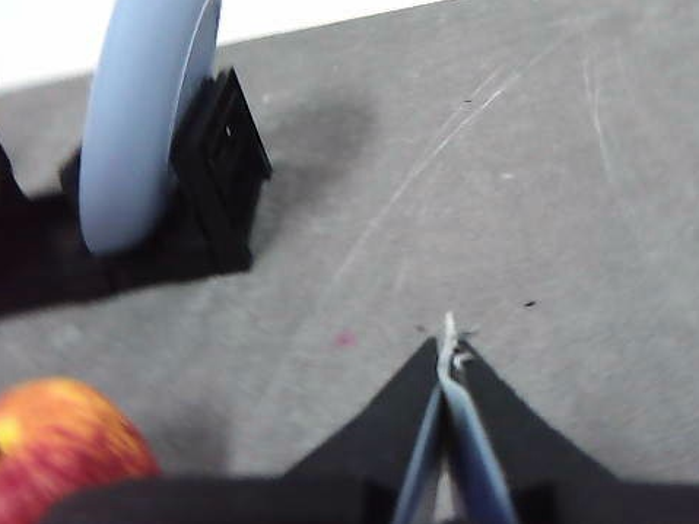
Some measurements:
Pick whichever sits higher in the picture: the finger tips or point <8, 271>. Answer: Point <8, 271>
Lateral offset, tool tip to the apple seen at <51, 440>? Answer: Left: 4.8 inches
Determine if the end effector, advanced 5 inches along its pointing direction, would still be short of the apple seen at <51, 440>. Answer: No
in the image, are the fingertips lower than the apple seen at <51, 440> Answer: No
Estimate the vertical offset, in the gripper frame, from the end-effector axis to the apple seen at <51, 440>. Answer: Down: 2.5 inches
